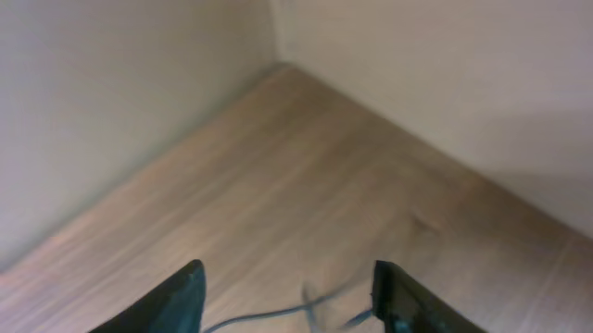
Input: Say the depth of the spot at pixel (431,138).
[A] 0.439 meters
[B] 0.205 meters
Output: [A]
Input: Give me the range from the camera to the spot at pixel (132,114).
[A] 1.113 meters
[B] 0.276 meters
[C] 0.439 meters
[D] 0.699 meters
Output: [C]
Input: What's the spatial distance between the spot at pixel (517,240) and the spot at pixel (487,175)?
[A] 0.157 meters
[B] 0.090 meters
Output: [B]
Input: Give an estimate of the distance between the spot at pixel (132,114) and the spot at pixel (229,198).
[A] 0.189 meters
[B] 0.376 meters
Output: [A]
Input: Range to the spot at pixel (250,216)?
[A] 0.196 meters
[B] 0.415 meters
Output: [B]
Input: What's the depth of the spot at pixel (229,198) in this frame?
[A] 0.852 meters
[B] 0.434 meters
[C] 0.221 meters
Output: [B]
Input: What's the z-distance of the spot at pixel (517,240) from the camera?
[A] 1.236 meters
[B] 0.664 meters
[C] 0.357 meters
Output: [C]
